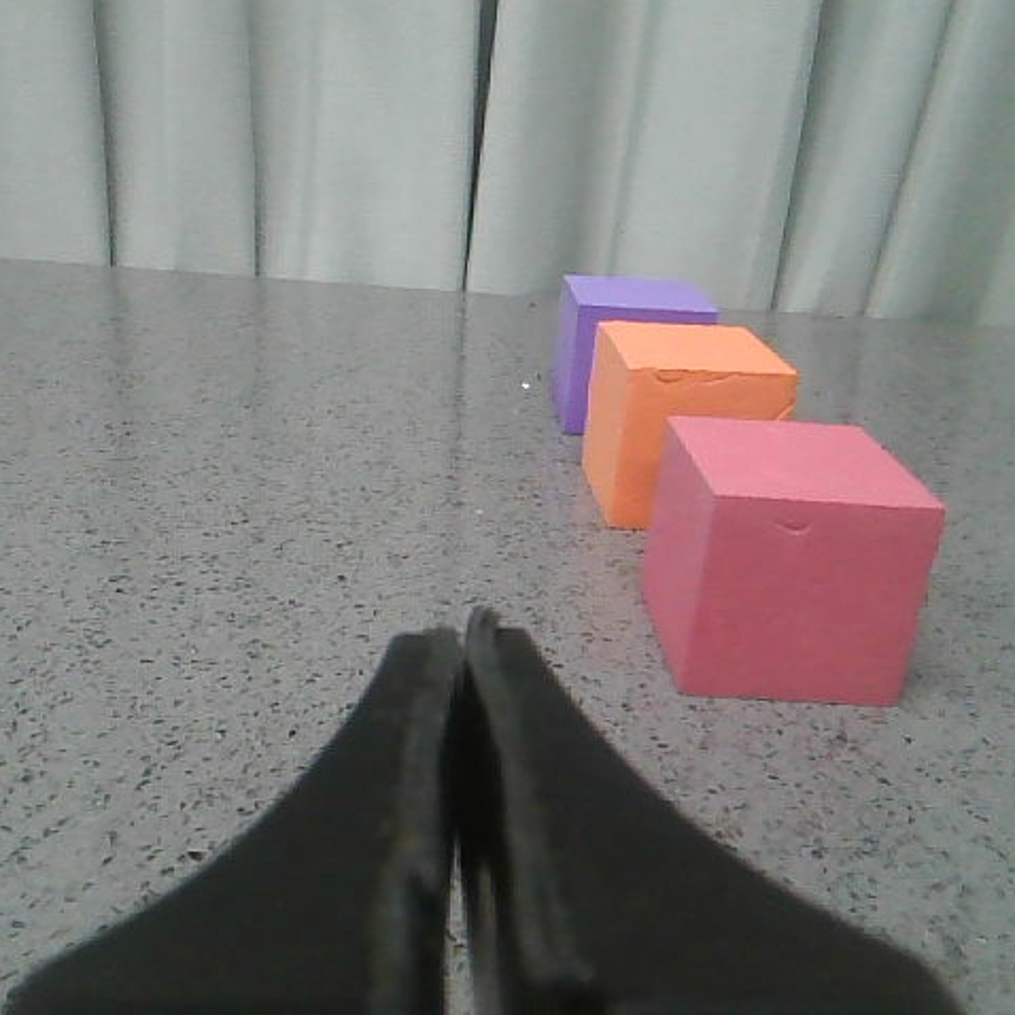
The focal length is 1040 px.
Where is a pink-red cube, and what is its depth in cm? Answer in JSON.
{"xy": [793, 536], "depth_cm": 26.8}
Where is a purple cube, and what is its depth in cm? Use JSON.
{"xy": [591, 298], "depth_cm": 45.6}
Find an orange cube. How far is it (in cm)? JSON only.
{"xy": [657, 372], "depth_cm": 35.9}
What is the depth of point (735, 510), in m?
0.265
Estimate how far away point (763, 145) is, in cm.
65.5
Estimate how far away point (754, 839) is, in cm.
23.7
